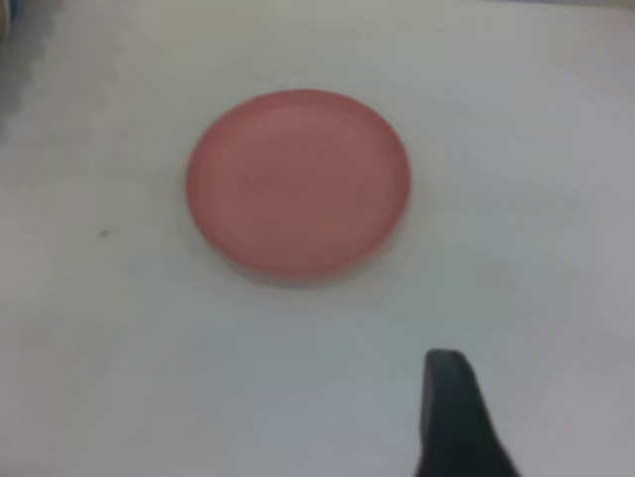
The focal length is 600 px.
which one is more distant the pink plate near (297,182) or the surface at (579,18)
The more distant is the surface at (579,18).
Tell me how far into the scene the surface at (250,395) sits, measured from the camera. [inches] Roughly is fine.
Close to 18 in.
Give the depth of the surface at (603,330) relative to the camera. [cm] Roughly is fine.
About 48 cm from the camera.
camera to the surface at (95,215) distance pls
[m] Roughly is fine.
Maybe 0.56 m.
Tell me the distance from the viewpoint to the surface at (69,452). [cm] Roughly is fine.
46 cm, roughly.
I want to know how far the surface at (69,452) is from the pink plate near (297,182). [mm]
They're about 291 mm apart.
